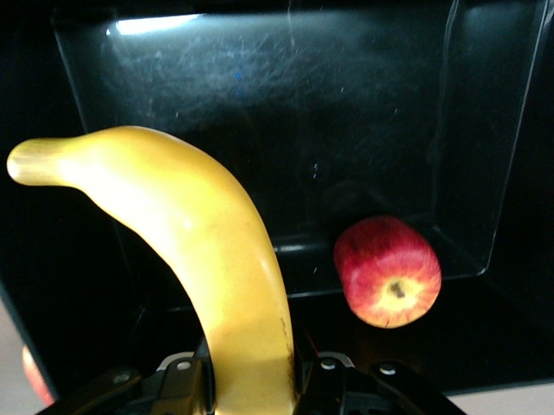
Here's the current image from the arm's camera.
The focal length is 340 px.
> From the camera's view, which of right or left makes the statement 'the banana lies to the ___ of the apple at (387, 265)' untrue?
Right.
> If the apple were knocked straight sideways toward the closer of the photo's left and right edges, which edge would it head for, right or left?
Right.
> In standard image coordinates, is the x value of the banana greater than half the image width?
No.
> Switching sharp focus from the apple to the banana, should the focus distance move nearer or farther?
Nearer.
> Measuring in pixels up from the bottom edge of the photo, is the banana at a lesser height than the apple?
No.
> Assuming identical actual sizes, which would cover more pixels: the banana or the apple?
The banana.
